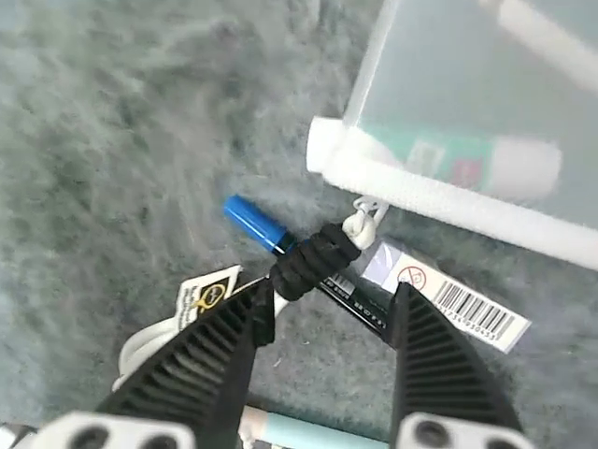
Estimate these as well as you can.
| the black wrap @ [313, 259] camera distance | 15.9 cm |
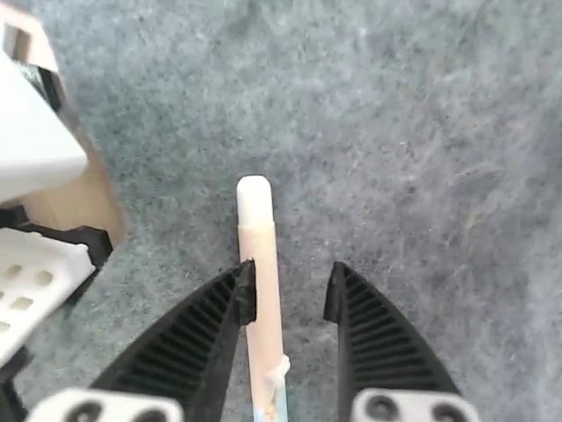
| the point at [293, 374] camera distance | 15.1 cm |
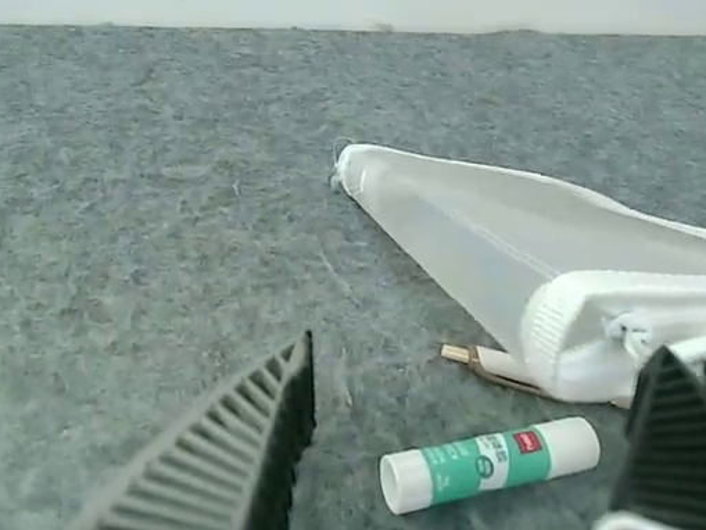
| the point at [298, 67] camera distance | 28.5 cm |
